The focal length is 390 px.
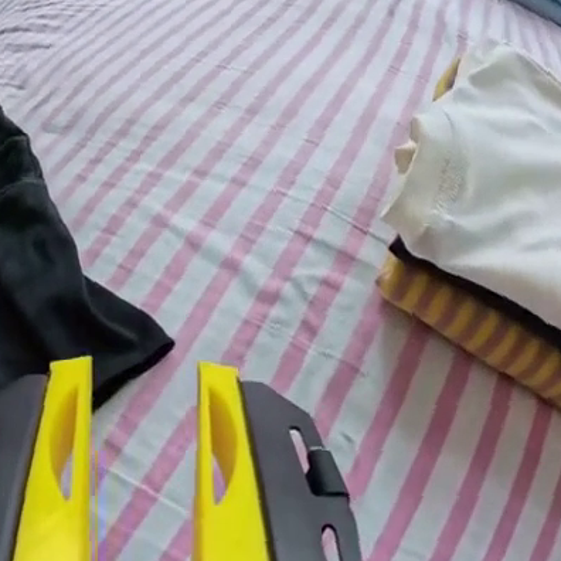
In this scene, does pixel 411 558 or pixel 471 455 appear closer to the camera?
pixel 411 558

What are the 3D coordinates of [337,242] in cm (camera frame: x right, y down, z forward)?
(4.1, -2.7, 28.7)

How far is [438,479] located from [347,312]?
0.12m

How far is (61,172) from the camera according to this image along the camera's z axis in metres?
0.30

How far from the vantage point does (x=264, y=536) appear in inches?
2.52

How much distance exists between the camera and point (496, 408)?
0.24 m

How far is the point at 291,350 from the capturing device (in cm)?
24.7

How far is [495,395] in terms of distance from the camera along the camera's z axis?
0.25m

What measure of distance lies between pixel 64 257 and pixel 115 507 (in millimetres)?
173

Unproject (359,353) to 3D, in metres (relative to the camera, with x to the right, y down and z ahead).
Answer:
(0.050, 0.043, 0.250)

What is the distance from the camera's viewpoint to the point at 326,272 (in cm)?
27.5

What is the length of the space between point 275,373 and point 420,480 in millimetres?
110

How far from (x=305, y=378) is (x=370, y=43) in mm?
390

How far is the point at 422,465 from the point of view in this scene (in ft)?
0.73

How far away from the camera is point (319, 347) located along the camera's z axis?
25.0 cm

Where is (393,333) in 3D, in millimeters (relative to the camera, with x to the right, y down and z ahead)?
(74, 31, 259)

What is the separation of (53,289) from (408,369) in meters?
0.24

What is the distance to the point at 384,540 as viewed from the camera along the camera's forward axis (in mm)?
199
